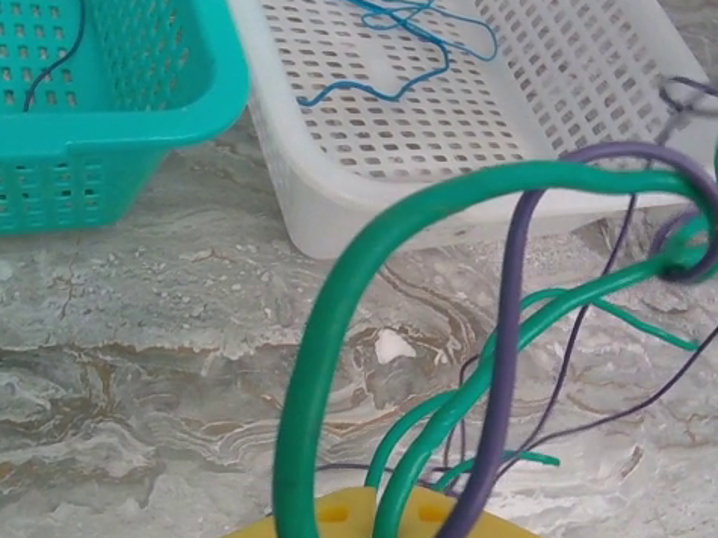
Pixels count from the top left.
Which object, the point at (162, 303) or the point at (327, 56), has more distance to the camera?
The point at (327, 56).
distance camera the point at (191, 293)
27.5 cm.
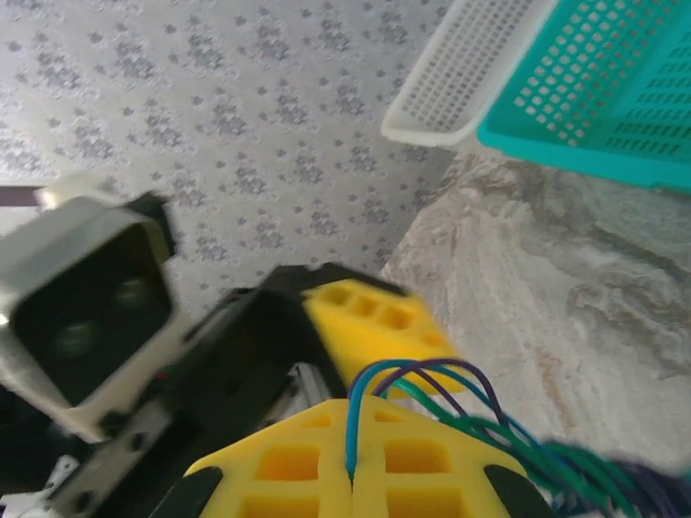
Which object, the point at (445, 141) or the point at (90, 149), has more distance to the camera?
The point at (90, 149).
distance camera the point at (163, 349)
14.8 cm.
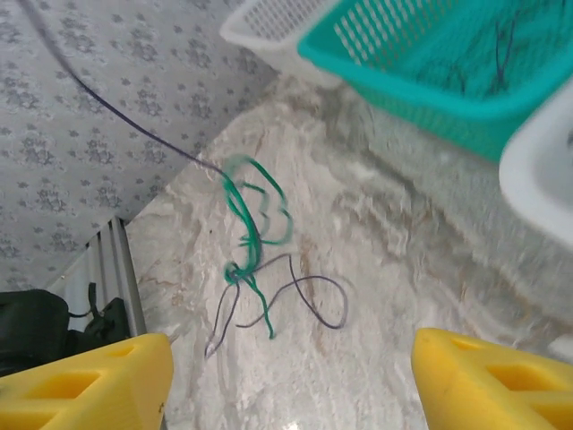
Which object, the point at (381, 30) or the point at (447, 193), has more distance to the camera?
The point at (381, 30).
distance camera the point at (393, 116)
38.4 cm.
